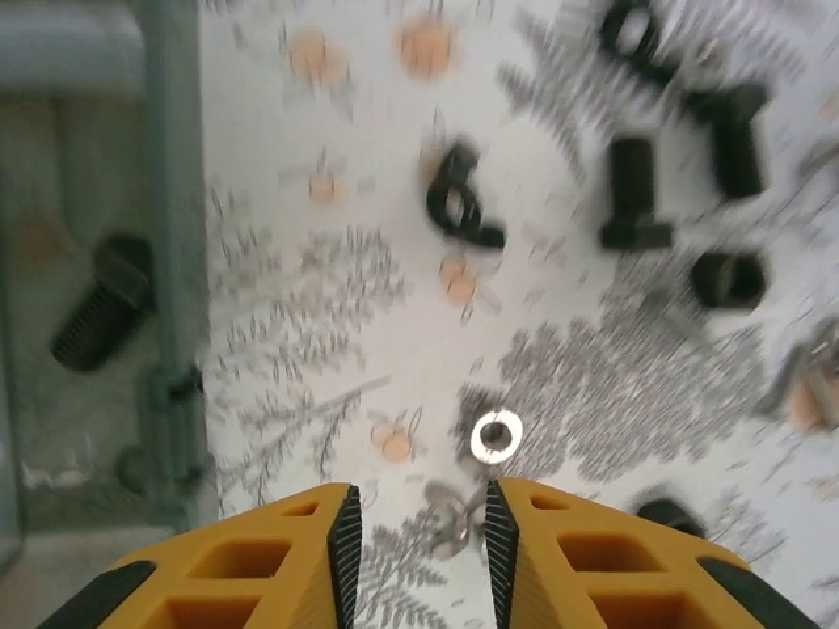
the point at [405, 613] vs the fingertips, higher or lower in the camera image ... Lower
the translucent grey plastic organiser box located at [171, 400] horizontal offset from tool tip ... Left by 6 cm
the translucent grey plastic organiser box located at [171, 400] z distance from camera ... 13 cm
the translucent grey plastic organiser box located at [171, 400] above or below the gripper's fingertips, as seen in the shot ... Above
